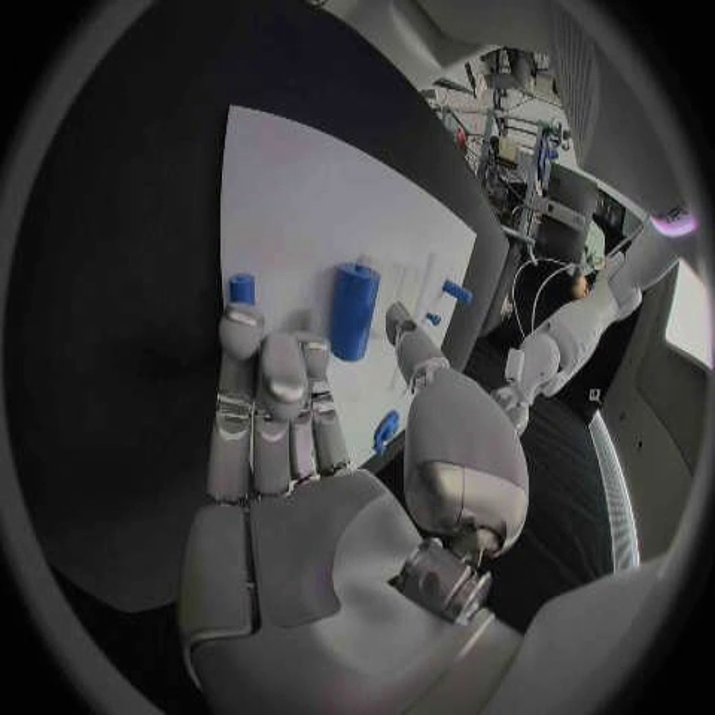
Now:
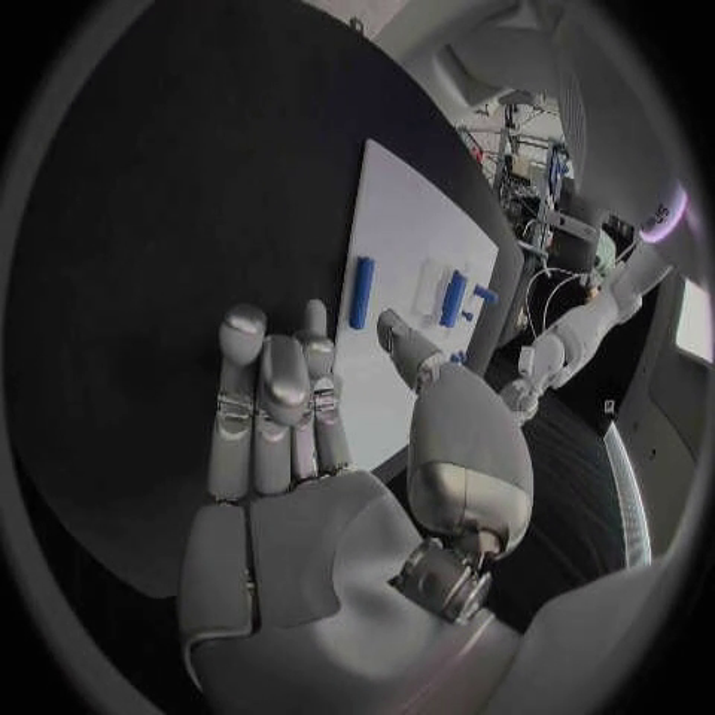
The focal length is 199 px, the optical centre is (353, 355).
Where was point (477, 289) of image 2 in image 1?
[447, 286]
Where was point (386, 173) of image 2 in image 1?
[279, 143]
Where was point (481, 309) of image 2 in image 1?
[455, 308]
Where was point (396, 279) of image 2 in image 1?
[315, 288]
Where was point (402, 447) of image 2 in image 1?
[365, 460]
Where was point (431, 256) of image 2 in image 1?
[373, 251]
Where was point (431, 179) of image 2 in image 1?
[366, 144]
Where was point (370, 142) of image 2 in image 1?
[245, 105]
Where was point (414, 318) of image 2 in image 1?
hidden
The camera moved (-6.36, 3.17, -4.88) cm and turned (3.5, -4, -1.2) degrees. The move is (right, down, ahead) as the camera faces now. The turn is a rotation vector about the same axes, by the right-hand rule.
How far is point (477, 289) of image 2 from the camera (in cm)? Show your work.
Same point in image 1: (447, 286)
Lens distortion: too large to triangulate
Depth ≈ 30.9 cm
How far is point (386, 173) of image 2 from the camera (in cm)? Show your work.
Same point in image 1: (279, 143)
Lens distortion: too large to triangulate
Depth ≈ 14.4 cm
